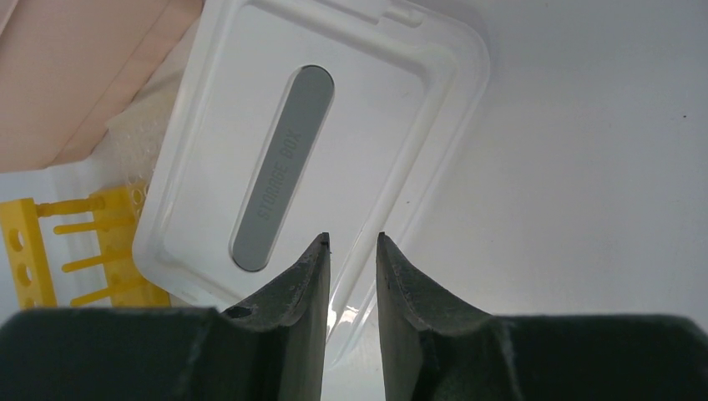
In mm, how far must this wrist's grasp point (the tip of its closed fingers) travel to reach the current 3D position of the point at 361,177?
111

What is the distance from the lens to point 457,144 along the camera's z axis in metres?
0.243

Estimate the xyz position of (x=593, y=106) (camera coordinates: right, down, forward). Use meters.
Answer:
(0.144, -0.058, 0.218)

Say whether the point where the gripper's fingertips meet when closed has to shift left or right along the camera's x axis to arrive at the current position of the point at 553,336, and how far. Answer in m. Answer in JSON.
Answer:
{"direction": "right", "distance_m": 0.019}

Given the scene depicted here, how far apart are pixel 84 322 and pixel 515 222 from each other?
0.248 meters

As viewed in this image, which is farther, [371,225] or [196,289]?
[196,289]

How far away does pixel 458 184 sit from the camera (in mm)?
253

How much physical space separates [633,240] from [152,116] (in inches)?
16.05

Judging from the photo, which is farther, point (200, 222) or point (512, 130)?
point (200, 222)

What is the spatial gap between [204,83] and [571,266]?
0.959 feet

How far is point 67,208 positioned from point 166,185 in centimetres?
12.9

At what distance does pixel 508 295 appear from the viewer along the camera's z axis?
0.250 meters

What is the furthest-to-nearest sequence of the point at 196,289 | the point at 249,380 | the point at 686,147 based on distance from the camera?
the point at 196,289 → the point at 686,147 → the point at 249,380

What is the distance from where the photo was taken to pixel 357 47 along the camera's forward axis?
240mm

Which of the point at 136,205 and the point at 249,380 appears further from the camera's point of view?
the point at 136,205

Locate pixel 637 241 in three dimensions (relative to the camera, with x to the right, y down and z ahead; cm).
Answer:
(17.2, 2.5, 21.8)

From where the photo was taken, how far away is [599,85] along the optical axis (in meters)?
0.215

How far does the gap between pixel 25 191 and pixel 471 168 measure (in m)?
0.541

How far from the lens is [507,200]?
24.3 cm

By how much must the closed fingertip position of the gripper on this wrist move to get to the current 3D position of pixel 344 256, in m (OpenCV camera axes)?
(-0.008, 0.025, 0.121)

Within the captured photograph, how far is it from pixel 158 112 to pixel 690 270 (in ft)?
1.417

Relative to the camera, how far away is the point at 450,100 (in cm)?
23.3

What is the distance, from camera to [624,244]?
221 mm

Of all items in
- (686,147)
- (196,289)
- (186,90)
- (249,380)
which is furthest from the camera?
(196,289)

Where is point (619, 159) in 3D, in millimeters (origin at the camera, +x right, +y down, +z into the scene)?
(159, -25, 216)

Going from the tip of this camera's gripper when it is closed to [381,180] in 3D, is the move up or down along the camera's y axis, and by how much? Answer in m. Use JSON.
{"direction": "up", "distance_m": 0.031}

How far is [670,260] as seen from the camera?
0.213 metres
